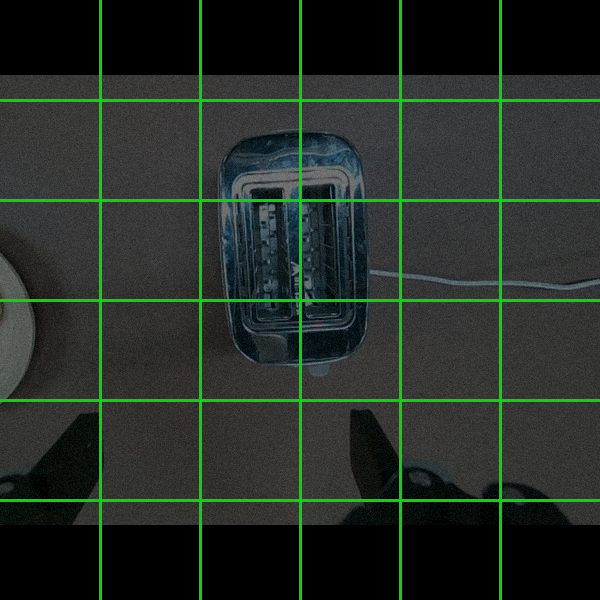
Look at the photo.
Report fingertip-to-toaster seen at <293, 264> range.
286 mm
